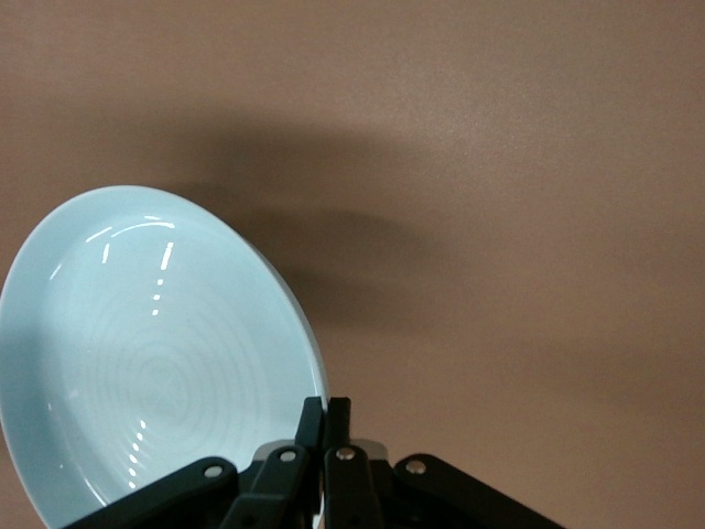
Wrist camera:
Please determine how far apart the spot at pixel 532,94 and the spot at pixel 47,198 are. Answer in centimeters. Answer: It comes to 28.5 centimeters.
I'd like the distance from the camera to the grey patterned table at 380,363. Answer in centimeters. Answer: I'd need a view that shows the grey patterned table, and this one doesn't.
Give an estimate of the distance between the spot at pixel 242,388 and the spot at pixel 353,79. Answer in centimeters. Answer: I'd say 16.6 centimeters.
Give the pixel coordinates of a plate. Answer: 144,353
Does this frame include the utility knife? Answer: No.
